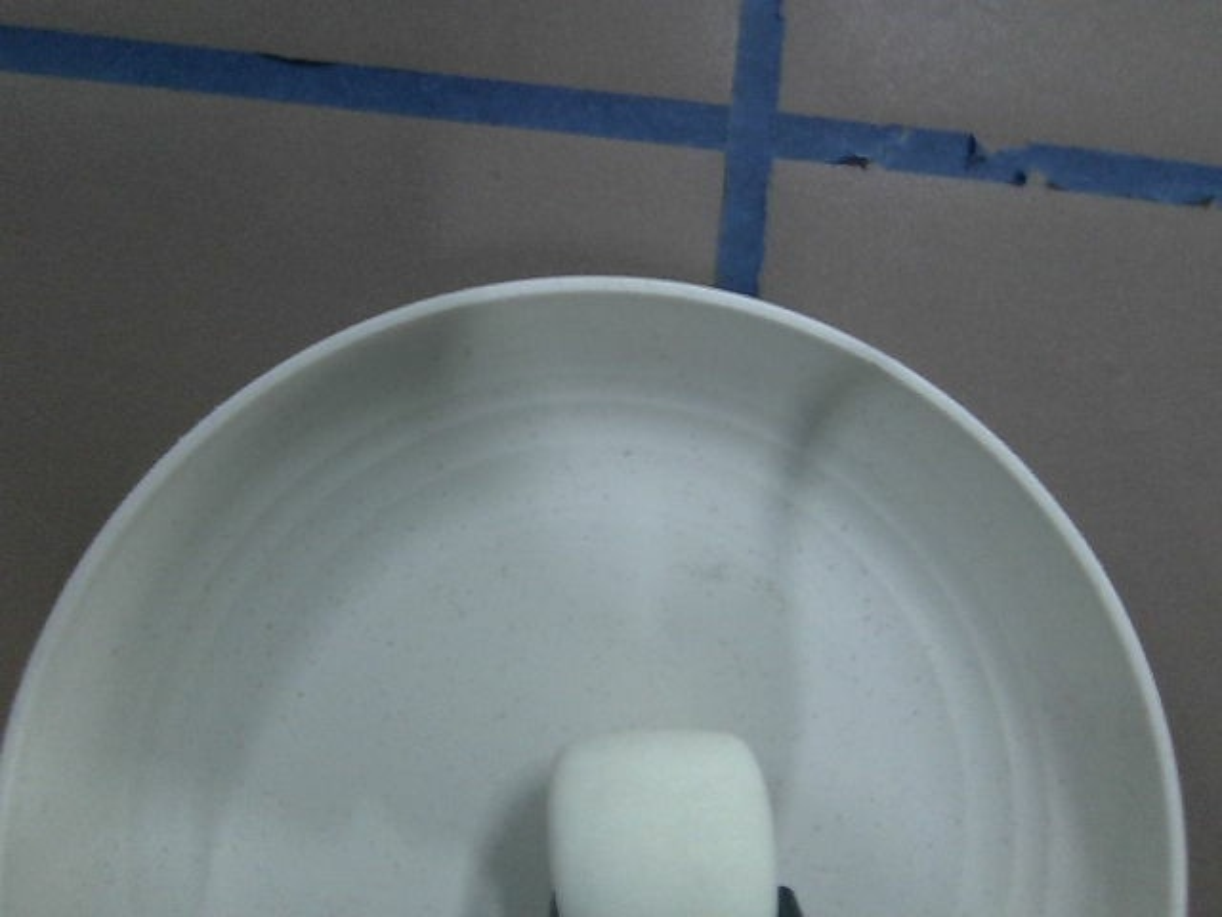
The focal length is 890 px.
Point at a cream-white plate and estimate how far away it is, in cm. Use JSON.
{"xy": [520, 520], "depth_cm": 17.8}
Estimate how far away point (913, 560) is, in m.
0.175
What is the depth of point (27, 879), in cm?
15.1
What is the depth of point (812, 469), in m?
0.176
